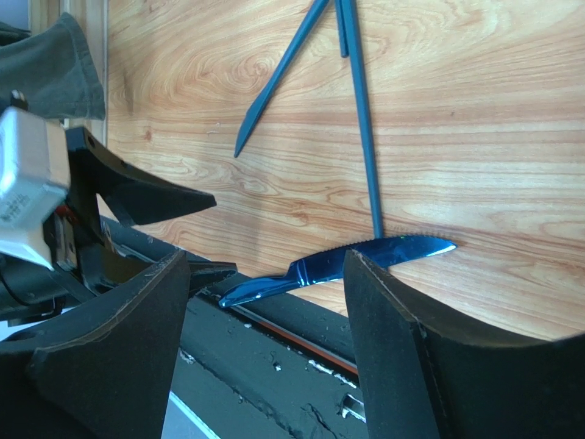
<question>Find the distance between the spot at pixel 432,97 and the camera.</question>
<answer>21.1 cm.</answer>
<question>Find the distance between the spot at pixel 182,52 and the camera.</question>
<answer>38.6 cm.</answer>
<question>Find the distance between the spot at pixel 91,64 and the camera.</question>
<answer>45.1 cm.</answer>
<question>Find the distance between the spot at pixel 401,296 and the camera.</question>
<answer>10.2 cm.</answer>
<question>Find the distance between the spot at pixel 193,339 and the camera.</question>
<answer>38.4 cm.</answer>
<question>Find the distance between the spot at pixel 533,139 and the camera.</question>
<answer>17.9 cm.</answer>
